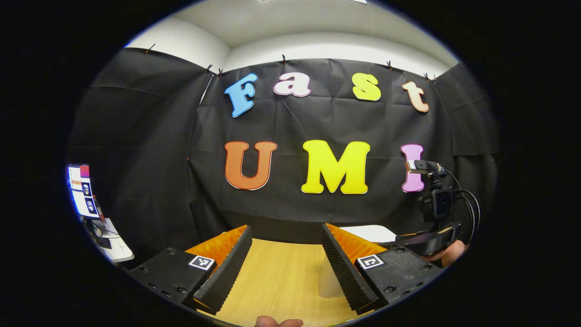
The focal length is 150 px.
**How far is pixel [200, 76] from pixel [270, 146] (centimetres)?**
82.9 cm

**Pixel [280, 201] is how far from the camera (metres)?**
0.731 m

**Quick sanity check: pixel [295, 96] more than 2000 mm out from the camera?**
no

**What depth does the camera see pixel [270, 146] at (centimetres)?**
77.4 cm

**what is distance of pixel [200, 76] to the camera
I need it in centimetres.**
70.4 cm

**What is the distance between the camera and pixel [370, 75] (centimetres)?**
74.6 cm

